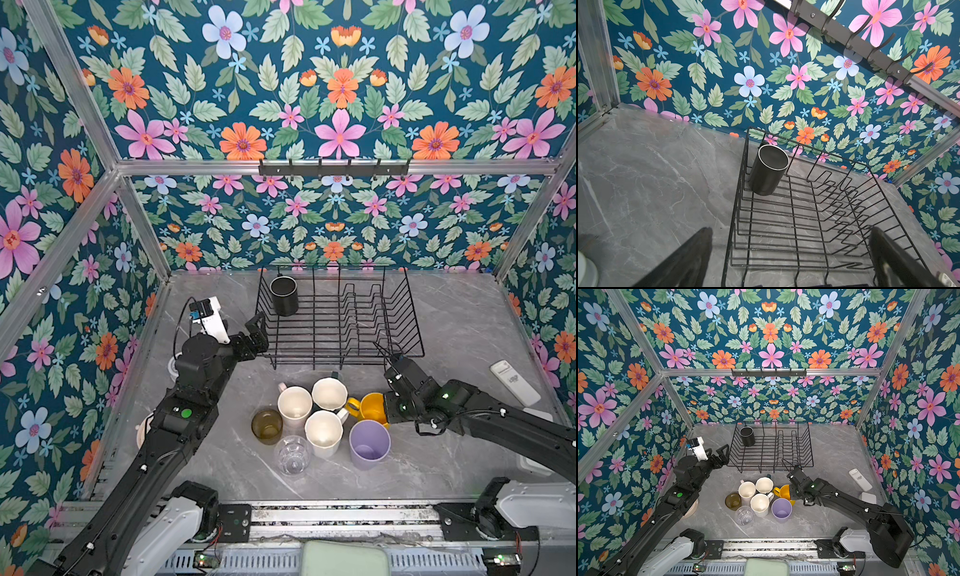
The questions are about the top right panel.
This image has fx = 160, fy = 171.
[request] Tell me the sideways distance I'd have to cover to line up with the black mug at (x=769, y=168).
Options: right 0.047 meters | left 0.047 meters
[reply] left 0.047 meters
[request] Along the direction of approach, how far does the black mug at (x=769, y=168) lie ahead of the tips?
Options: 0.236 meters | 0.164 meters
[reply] 0.236 meters
